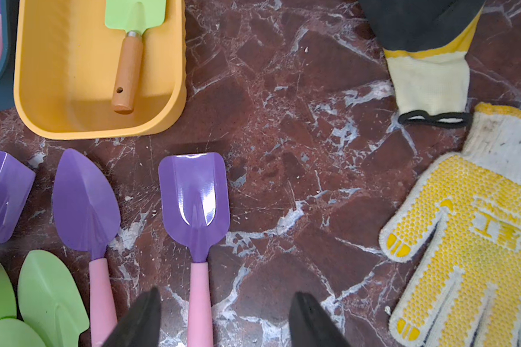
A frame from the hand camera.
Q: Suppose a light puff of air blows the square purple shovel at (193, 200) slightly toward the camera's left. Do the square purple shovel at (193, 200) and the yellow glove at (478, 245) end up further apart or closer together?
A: Further apart.
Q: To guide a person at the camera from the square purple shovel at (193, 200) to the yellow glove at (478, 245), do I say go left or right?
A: Right.
